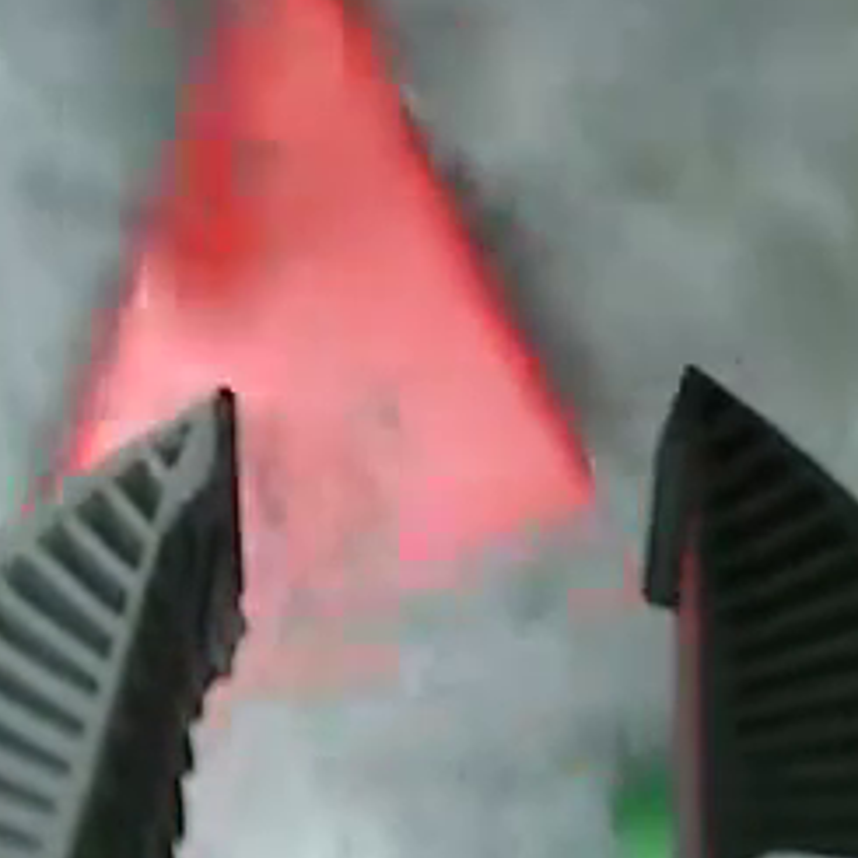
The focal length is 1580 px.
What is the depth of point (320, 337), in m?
0.137
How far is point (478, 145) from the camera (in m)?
0.124
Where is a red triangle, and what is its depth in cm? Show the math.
Pixel: (313, 309)
Endpoints: (76, 399), (460, 212)
Apparent size = √((460 − 76)² + (399 − 212)²) = 427 px
Real size ≈ 3.8 cm
Depth = focal length × real size / apparent size = 1580 × 3.8 / 427 = 14.1 cm
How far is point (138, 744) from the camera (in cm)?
9.7
